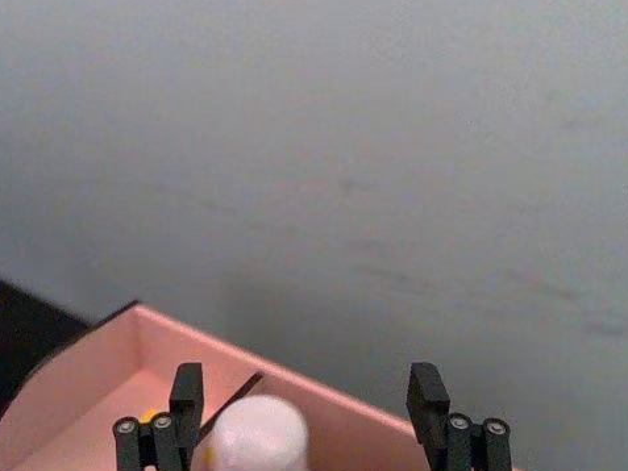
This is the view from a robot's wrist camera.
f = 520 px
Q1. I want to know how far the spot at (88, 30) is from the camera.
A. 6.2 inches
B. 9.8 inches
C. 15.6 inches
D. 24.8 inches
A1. C. 15.6 inches

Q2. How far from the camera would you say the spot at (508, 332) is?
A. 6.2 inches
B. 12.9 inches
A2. B. 12.9 inches

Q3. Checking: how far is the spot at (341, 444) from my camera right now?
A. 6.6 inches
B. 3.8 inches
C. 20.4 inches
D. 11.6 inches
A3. D. 11.6 inches

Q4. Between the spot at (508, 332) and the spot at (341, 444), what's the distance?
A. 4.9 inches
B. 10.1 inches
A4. A. 4.9 inches

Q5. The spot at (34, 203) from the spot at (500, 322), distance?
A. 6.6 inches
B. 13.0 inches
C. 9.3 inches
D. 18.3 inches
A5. D. 18.3 inches

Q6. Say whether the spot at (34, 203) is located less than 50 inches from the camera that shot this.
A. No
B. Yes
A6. B. Yes

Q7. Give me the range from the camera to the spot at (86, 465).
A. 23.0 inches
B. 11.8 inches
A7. B. 11.8 inches

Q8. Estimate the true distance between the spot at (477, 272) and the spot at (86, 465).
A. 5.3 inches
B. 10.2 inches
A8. B. 10.2 inches

